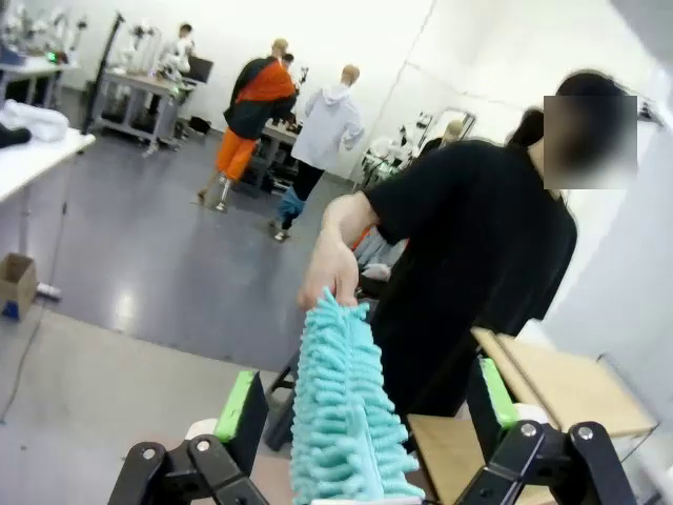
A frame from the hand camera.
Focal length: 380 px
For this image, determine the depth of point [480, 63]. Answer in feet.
16.0 ft

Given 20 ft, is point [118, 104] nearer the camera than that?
yes

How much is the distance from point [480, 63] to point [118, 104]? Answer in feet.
16.7 ft

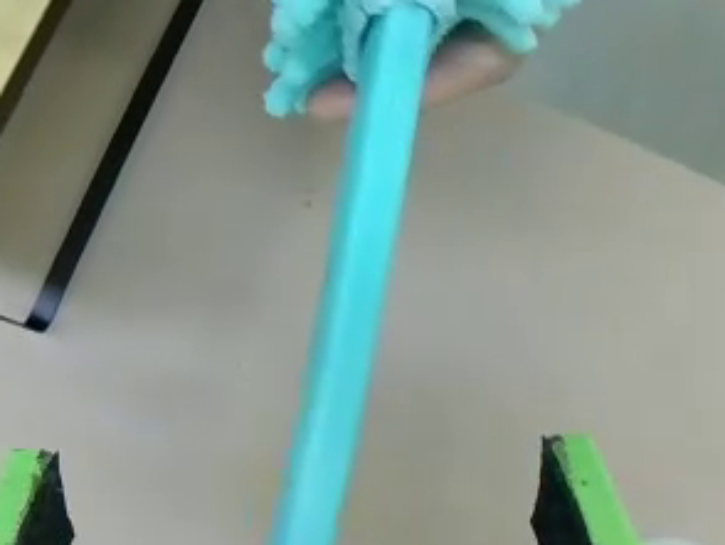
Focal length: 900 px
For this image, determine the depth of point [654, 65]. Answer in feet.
4.4 ft

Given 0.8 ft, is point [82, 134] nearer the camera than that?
no

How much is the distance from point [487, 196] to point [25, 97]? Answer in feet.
0.8 ft

